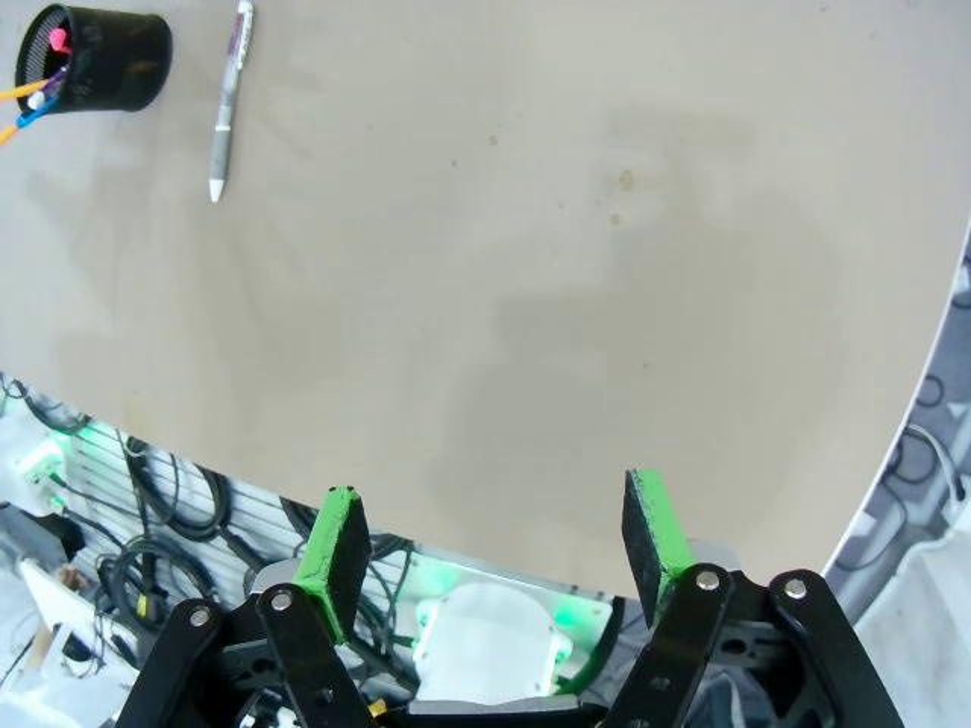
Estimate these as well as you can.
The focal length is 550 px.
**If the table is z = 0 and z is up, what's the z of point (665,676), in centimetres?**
about 25.8 cm

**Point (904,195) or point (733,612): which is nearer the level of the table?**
point (904,195)

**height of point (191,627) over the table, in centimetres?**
about 26.8 cm

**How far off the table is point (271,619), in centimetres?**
about 26.0 cm

